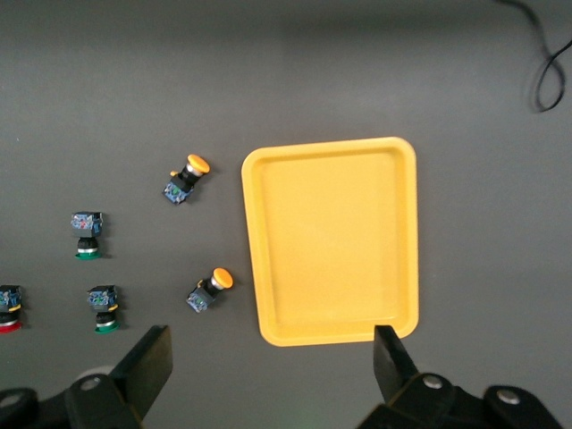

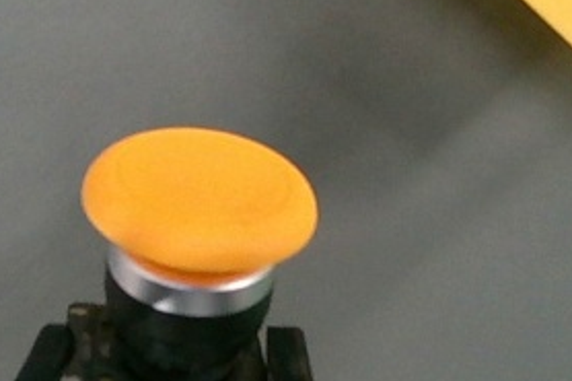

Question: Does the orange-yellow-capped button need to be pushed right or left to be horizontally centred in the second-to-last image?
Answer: Right.

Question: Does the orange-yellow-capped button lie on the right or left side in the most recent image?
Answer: Left.

